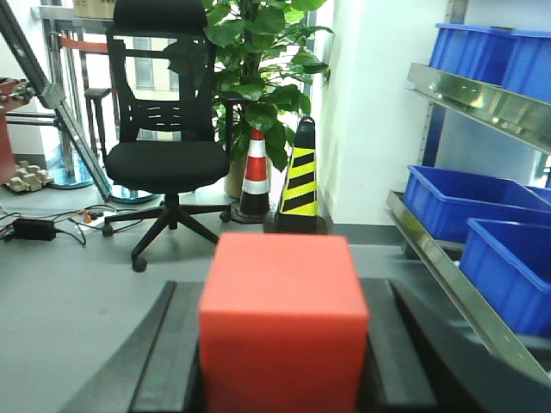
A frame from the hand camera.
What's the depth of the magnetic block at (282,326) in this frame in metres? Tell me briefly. Depth: 0.08 meters.
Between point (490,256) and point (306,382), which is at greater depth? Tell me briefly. Point (490,256) sits farther back.
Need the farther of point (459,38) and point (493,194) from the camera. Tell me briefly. Point (493,194) is the more distant one.
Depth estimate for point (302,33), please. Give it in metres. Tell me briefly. About 2.21 meters.
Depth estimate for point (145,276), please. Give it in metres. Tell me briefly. I'd estimate 1.78 meters.
